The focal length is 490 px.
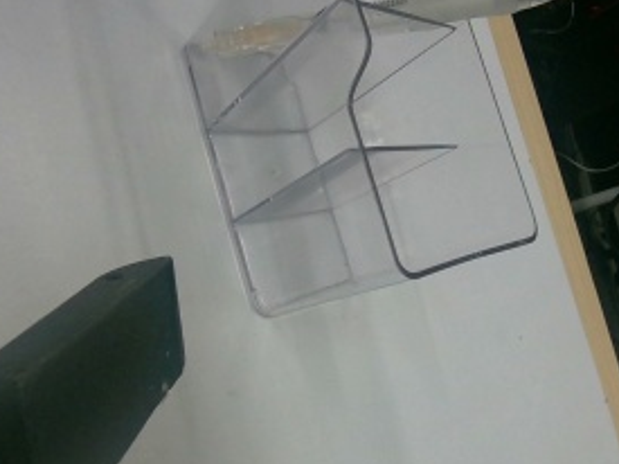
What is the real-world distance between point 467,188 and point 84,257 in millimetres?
140

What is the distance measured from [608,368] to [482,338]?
21.9 centimetres

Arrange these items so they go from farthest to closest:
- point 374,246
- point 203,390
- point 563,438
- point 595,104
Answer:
1. point 595,104
2. point 563,438
3. point 203,390
4. point 374,246

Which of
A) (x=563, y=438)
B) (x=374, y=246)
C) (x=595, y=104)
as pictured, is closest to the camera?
(x=374, y=246)

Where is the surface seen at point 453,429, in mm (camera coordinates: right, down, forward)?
(78, 107, 254)

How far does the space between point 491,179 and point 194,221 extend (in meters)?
0.118

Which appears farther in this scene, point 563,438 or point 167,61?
point 563,438

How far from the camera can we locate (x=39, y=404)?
0.195ft

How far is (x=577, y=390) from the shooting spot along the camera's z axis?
1.096ft

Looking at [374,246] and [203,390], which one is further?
[203,390]

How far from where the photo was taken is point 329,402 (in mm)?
217

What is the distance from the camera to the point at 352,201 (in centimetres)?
15.2

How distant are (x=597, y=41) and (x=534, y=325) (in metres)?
1.477

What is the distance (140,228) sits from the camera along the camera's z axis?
192 mm

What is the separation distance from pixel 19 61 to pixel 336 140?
0.387ft

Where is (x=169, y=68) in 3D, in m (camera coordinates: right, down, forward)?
(-0.059, -0.070, 0.219)

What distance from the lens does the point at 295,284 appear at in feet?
0.618

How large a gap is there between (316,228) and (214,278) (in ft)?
0.183

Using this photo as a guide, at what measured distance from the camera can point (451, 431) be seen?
25.3cm

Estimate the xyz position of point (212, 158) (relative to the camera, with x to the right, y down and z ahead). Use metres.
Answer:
(-0.041, -0.031, 0.218)

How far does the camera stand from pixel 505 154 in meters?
0.170

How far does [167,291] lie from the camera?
0.290 ft

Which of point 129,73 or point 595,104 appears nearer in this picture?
point 129,73
